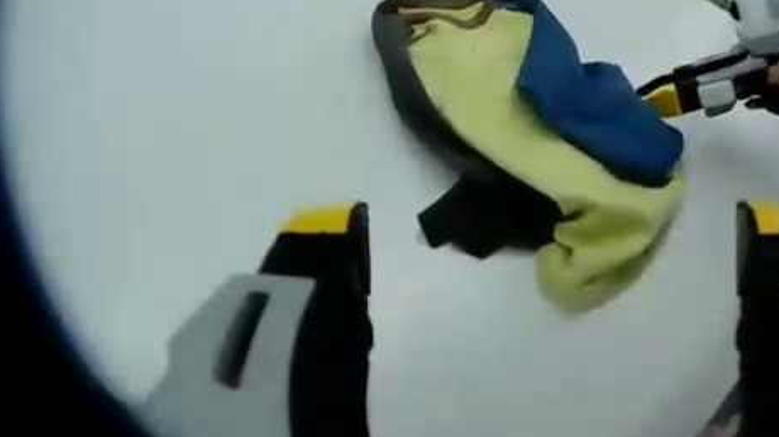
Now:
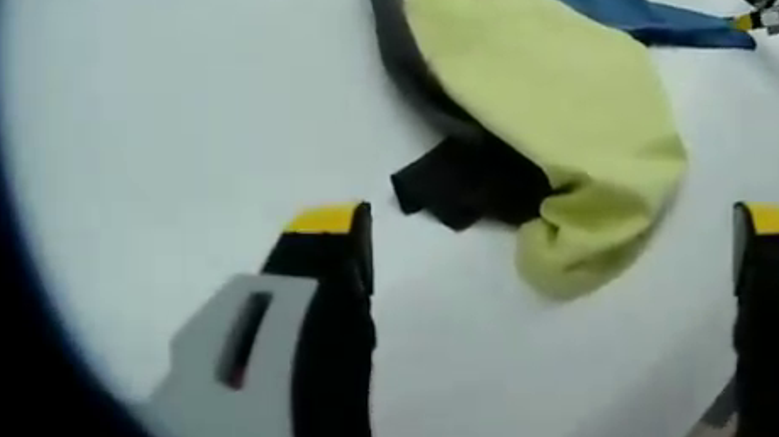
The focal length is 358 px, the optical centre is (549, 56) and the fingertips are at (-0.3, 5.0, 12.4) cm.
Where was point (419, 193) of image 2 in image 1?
[443, 228]
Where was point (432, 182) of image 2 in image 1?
[454, 217]
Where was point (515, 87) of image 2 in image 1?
[521, 126]
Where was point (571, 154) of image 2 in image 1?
[577, 184]
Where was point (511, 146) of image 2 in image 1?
[522, 180]
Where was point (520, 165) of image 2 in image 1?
[532, 197]
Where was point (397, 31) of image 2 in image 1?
[405, 79]
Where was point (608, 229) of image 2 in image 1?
[616, 245]
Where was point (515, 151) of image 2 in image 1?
[526, 185]
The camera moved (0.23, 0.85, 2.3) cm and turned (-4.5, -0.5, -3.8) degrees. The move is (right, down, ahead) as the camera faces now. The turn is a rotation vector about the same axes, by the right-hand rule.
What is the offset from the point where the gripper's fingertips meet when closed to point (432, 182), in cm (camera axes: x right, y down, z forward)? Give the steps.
Same point in image 1: (454, 217)
Lens distortion: too large to triangulate
Depth: about 18.4 cm
Right of the camera: about -6.5 cm
Down from the camera: about 7.0 cm
Offset = (right, down, depth) - fingertips = (-6.5, 7.0, 18.4) - (-0.3, 5.0, 12.4) = (-6.2, 2.0, 6.0) cm
Between the fingers? no
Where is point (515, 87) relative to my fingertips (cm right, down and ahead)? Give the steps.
Same point in image 1: (521, 126)
Lens distortion: small
Corrected for the turn = (521, 126) rotated by (4.5, 0.5, 3.8) degrees = (521, 95)
Shift in y = 95 - 87 = 8 px, too small to triangulate
Depth: about 24.1 cm
Right of the camera = (x - centre x) * depth / focal length = (515 - 549) * 24.1 / 358 = -2.3 cm
Down from the camera = (y - centre y) * depth / focal length = (87 - 56) * 24.1 / 358 = 2.1 cm
Offset = (right, down, depth) - fingertips = (-2.3, 2.1, 24.1) - (-0.3, 5.0, 12.4) = (-2.0, -2.9, 11.7) cm
Between the fingers? no
